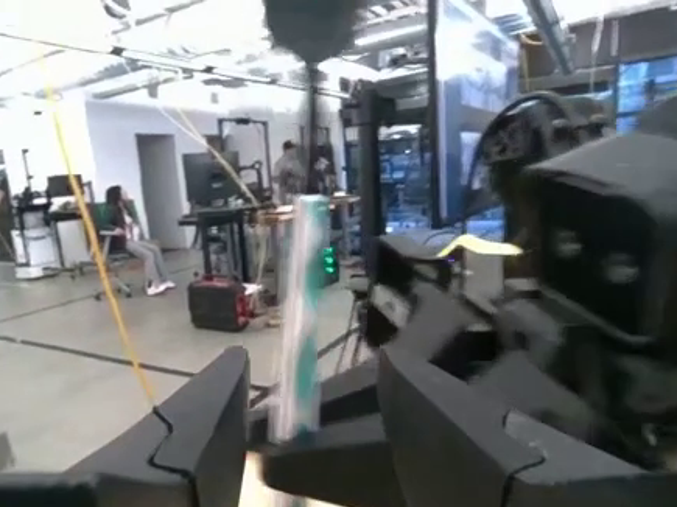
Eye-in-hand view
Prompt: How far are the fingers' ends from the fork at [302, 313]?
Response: roughly 1.0 inches

